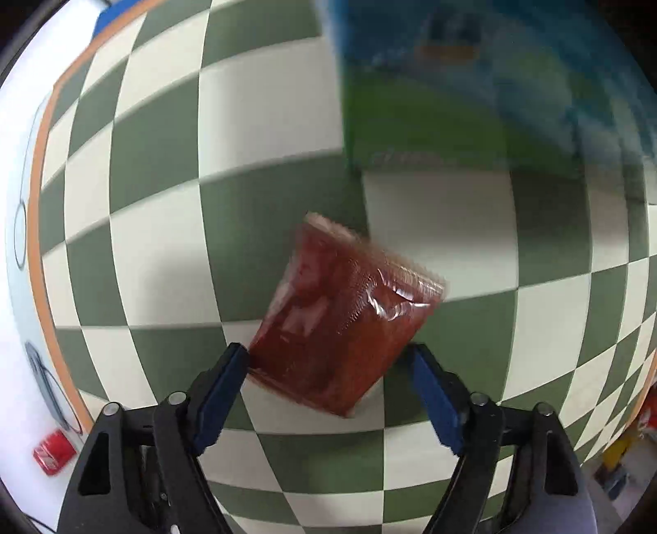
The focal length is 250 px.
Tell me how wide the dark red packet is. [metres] 0.056 m
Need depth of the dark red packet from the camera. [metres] 0.096 m
